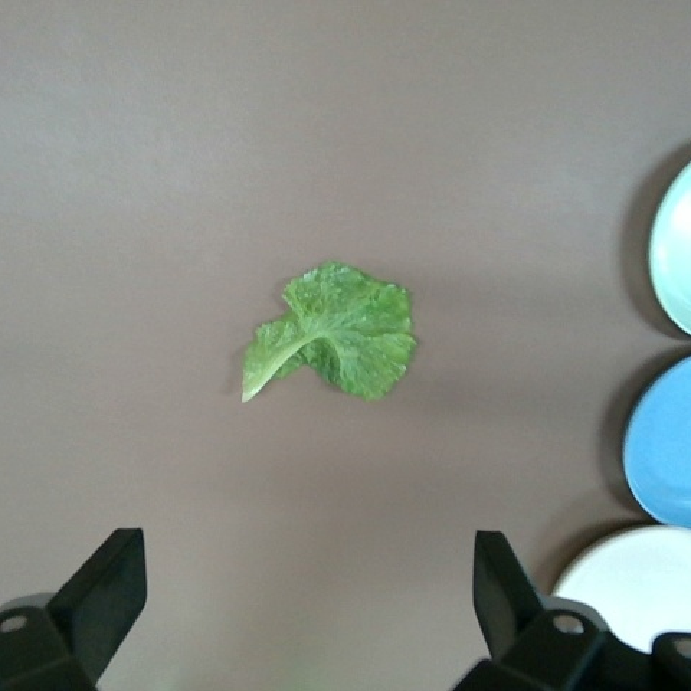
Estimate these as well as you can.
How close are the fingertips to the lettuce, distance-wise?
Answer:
Roughly 354 mm
